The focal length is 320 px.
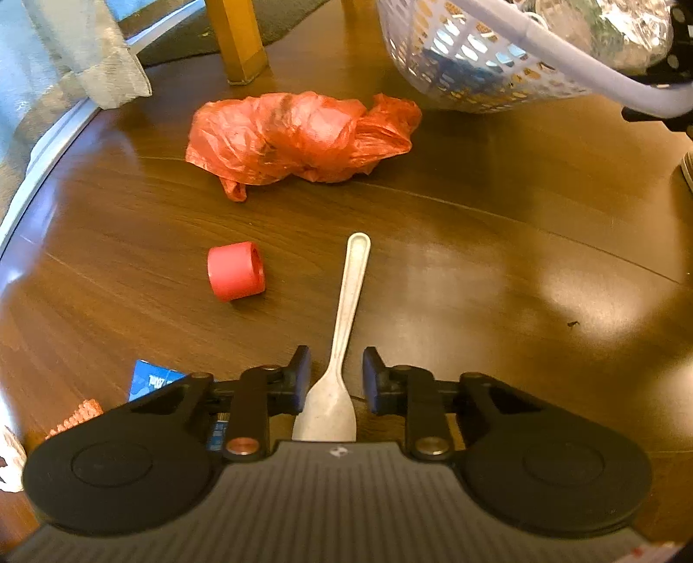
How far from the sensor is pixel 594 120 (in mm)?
248

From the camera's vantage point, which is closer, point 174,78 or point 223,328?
point 223,328

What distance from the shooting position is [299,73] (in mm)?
316

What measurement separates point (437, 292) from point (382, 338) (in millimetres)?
44

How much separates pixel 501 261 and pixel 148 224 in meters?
0.27

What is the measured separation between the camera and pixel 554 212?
20.1 centimetres

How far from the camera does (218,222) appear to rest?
0.747 ft

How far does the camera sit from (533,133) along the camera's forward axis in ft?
0.79

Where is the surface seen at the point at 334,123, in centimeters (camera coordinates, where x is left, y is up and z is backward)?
(0.3, 9.0, -18.1)

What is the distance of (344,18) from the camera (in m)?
0.40

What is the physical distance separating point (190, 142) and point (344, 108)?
11.7cm

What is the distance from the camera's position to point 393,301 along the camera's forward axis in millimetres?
187

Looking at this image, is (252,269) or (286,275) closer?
(252,269)

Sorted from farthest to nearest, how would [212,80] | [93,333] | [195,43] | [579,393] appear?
[195,43]
[212,80]
[93,333]
[579,393]

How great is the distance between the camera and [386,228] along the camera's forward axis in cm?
20.9

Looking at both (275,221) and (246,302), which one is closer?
(246,302)

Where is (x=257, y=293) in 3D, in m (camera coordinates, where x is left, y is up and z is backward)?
(0.051, -0.014, -0.198)

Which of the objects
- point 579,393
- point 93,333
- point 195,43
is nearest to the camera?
point 579,393

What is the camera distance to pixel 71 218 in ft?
0.86

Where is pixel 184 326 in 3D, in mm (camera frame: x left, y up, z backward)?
(102, -36, -193)

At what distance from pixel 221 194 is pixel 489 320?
215 mm

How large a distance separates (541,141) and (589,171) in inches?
2.14

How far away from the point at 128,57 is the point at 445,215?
30.7cm
